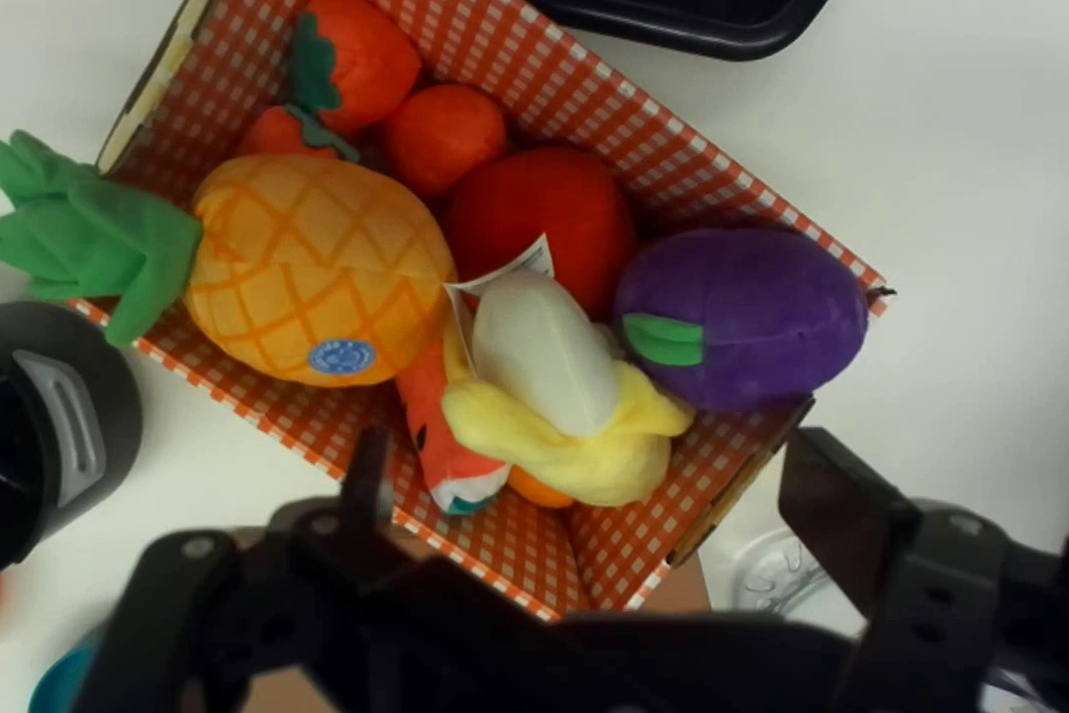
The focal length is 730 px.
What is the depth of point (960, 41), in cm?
34.1
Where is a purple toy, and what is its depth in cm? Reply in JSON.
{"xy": [738, 312], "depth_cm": 24.4}
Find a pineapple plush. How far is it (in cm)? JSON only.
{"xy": [323, 267], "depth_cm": 23.6}
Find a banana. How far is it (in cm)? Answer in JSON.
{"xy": [545, 357], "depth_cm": 23.7}
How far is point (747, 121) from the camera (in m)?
0.35
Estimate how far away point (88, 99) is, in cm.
35.1
